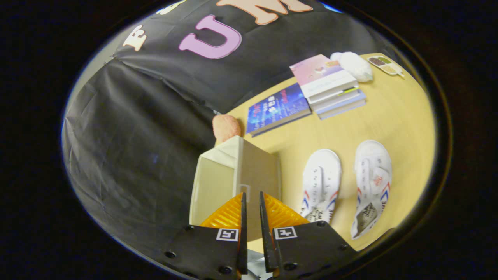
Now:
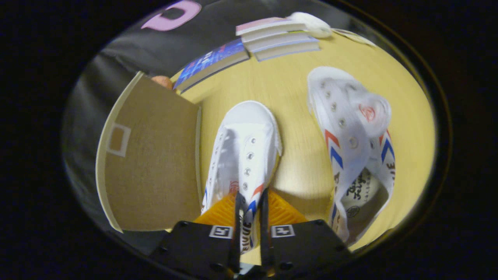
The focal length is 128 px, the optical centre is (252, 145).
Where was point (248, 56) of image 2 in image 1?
[310, 112]
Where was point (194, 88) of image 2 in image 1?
[266, 135]
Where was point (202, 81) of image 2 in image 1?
[273, 129]
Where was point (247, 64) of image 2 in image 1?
[311, 120]
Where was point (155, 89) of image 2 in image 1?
[253, 151]
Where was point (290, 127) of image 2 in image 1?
[343, 180]
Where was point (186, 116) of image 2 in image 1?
[272, 167]
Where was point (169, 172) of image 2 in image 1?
hidden
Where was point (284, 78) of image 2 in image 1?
[341, 141]
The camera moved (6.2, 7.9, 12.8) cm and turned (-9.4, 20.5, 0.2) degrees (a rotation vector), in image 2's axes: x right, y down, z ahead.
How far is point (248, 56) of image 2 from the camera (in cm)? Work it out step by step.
In image 1: (310, 112)
Lens distortion: too large to triangulate
Depth by eye ≈ 25.7 cm
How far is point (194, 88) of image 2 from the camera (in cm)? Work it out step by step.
In image 1: (266, 135)
Lens distortion: too large to triangulate
Depth by eye ≈ 31.7 cm
